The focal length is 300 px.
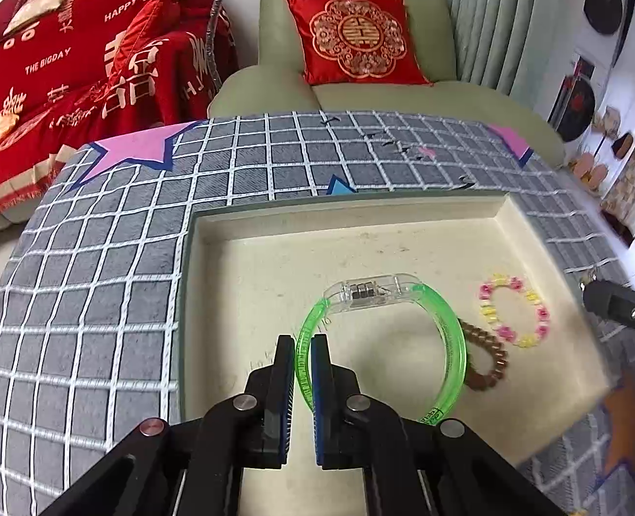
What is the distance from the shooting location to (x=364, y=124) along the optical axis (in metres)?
0.38

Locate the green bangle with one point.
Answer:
(448, 323)

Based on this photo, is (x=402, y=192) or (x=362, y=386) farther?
(x=402, y=192)

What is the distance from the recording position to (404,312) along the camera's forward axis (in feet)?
0.66

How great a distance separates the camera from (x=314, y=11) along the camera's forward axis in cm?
71.7

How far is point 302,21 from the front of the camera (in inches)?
29.00

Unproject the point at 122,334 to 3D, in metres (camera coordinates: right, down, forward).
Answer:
(-0.138, 0.054, 0.177)

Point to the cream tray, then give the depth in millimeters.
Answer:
[222, 275], 211 millimeters

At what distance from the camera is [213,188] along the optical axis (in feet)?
0.91

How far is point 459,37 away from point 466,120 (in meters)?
0.92

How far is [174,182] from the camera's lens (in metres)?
0.28

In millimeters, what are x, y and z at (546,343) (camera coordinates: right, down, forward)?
(189, 68, 187)

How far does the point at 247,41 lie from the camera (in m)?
1.12

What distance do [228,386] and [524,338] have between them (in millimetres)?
217

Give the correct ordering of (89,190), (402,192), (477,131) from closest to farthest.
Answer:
1. (402,192)
2. (89,190)
3. (477,131)

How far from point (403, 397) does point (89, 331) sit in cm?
22.5

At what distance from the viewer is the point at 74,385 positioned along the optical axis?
145 millimetres

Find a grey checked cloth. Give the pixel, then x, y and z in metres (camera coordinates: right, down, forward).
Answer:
[105, 250], at (-0.190, -0.008, 0.222)

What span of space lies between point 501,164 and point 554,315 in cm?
24.7

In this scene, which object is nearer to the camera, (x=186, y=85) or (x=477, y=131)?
(x=477, y=131)
